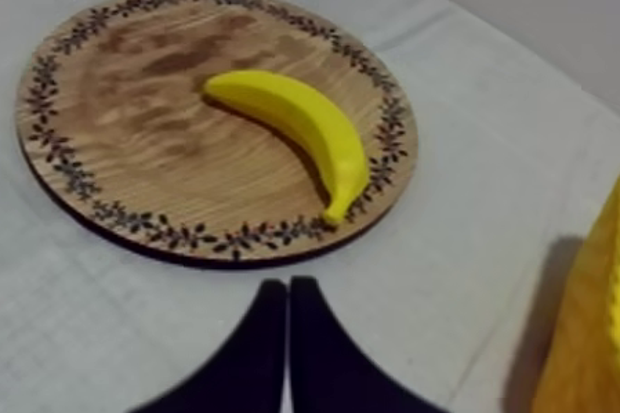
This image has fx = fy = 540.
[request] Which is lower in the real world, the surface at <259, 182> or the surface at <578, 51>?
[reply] the surface at <259, 182>
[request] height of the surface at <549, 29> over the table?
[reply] 3.7 cm
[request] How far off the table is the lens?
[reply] 26.2 cm
